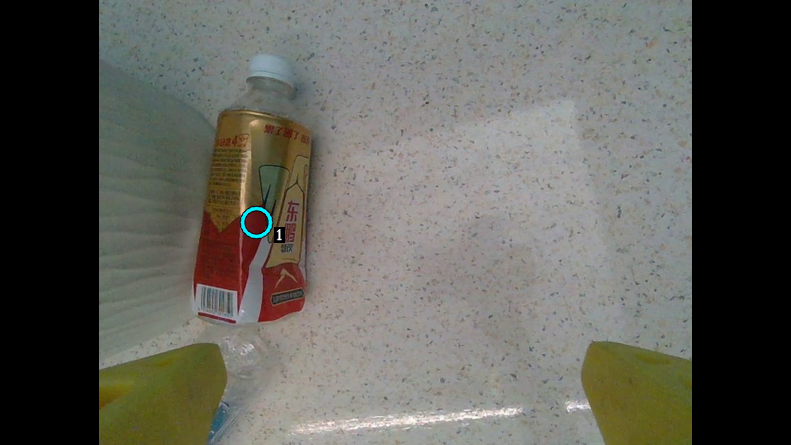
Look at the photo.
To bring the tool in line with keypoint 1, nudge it left.
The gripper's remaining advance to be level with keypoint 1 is 13.6 cm.
